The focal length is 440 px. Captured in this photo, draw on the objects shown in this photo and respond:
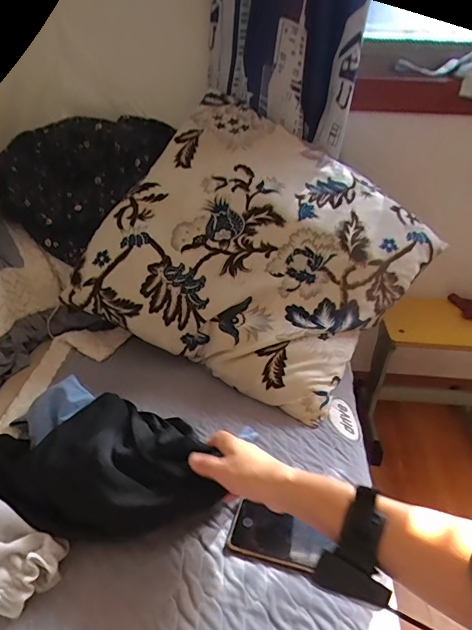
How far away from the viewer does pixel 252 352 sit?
0.785m

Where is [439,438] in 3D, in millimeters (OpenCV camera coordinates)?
(576, 350, 1245)

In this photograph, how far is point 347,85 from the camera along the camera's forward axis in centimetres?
86.6

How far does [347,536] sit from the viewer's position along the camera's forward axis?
0.402 m

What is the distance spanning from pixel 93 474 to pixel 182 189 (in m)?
0.533

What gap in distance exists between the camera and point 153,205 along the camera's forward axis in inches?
32.56

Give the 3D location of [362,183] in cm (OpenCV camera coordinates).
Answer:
(26.1, -27.1, 90.6)

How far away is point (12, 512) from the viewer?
53.2 centimetres

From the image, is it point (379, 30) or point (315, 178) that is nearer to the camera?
point (315, 178)

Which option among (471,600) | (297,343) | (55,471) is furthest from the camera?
(297,343)

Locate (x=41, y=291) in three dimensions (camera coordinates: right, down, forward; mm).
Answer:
(-414, -50, 935)

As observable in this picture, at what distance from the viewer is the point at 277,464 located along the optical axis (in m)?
0.466

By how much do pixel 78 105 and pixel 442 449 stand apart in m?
1.337

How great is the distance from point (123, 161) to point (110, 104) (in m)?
0.252

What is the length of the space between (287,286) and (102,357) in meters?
0.399

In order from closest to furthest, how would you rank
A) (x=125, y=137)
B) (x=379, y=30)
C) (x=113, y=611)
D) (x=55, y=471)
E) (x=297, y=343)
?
(x=113, y=611), (x=55, y=471), (x=297, y=343), (x=125, y=137), (x=379, y=30)

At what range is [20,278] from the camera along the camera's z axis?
91.4 cm

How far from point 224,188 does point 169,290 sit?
221 mm

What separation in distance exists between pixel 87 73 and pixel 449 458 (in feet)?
4.534

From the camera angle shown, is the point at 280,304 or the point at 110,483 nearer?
the point at 110,483

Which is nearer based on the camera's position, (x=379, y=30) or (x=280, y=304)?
(x=280, y=304)

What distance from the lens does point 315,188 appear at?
0.861 metres

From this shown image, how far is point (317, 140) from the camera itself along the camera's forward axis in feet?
3.099
